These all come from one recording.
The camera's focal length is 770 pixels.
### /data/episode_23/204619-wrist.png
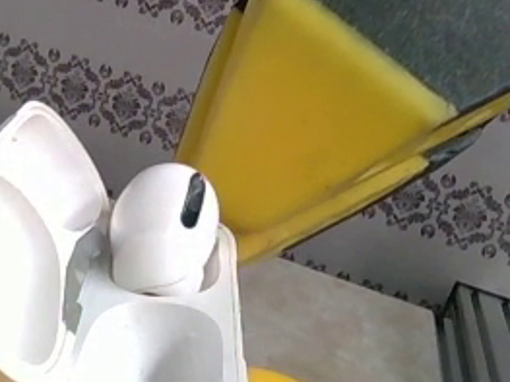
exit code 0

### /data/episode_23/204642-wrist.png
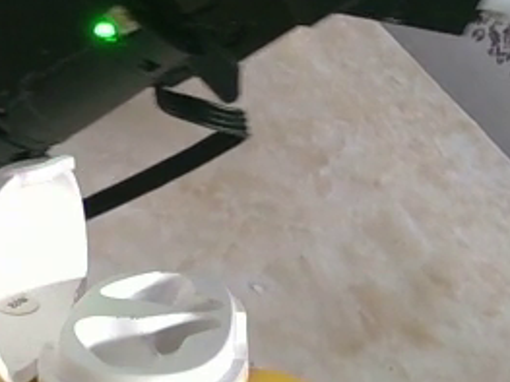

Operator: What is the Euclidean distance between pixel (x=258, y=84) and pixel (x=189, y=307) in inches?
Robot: 20.5 inches
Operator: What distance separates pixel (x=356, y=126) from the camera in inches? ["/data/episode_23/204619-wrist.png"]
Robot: 4.8 inches
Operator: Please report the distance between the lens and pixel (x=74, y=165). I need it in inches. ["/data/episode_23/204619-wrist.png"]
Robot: 4.5 inches
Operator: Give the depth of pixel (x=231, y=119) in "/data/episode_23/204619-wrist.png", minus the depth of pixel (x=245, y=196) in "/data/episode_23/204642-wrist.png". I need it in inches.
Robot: -14.1 inches
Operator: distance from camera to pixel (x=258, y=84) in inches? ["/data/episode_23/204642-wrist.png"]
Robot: 23.3 inches
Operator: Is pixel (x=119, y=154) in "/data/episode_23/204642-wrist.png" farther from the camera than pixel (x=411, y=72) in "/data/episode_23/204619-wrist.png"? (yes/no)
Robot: yes
